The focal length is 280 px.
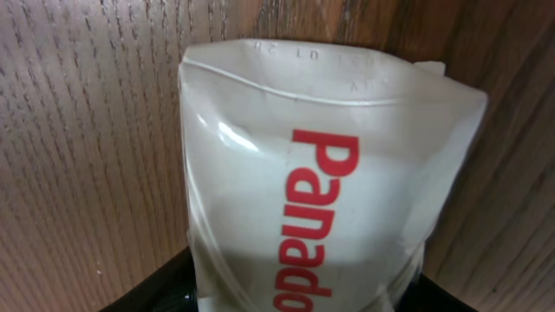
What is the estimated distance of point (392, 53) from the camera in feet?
0.212

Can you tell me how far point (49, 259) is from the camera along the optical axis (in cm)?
10.8

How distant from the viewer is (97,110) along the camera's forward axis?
0.248ft

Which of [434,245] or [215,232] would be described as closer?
[215,232]

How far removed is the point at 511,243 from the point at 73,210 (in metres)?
0.149

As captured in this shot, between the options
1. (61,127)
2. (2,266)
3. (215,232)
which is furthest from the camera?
(2,266)

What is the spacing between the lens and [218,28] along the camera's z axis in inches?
2.53

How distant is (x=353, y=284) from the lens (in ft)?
0.189

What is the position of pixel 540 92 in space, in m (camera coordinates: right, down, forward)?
(0.064, -0.016, 0.068)

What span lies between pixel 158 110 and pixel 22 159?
0.049m

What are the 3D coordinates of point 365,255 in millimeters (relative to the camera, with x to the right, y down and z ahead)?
(17, 19, 55)

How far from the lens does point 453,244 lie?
0.096 m

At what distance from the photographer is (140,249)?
10.3 cm

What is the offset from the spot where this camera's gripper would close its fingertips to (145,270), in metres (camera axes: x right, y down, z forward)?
(-0.052, 0.011, 0.014)

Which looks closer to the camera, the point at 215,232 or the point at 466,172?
the point at 215,232

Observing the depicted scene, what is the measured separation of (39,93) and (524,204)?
14.3cm

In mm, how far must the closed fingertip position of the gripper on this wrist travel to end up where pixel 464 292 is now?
76

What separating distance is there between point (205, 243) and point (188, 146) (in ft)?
0.069

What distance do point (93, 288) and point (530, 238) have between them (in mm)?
166

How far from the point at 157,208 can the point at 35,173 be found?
0.039 metres

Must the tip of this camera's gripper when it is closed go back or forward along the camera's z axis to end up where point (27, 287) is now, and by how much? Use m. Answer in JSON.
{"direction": "forward", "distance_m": 0.023}

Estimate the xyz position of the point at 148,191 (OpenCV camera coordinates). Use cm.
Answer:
(-4.2, 1.1, 8.9)

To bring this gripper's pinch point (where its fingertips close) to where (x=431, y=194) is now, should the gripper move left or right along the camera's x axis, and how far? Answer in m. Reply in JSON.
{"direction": "right", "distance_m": 0.030}

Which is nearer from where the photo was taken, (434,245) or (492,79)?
(492,79)

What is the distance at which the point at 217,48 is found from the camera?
5.9cm

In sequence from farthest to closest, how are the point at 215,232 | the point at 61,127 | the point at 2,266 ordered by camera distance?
1. the point at 2,266
2. the point at 61,127
3. the point at 215,232

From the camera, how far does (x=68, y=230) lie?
99 mm
